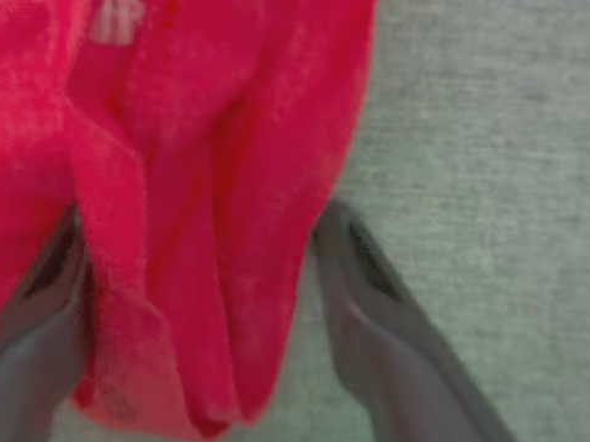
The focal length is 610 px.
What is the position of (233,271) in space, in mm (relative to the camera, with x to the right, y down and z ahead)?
(-10, 8, 93)

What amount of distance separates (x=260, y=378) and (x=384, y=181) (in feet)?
0.12

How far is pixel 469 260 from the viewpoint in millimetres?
103

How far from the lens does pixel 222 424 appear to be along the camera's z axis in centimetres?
9.4

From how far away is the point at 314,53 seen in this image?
0.09 m

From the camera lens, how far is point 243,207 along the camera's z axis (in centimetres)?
9.3

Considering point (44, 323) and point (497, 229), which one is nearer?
point (44, 323)

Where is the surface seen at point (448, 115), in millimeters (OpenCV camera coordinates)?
(24, -17, 100)

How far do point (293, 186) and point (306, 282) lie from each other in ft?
0.05

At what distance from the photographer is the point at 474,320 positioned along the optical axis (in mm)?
104

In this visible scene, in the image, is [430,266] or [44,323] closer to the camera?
[44,323]

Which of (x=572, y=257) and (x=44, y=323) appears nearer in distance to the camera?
(x=44, y=323)

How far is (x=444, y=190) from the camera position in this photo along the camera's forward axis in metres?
0.10

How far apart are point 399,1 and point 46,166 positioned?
0.06m

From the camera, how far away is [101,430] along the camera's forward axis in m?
0.09

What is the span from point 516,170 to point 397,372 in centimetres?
4.3

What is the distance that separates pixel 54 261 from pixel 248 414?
1.50 inches

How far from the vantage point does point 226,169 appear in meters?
0.09

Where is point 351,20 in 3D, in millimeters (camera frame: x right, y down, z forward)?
(9, -31, 93)

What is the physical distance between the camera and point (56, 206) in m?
0.09

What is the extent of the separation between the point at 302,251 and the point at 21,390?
4.6 cm
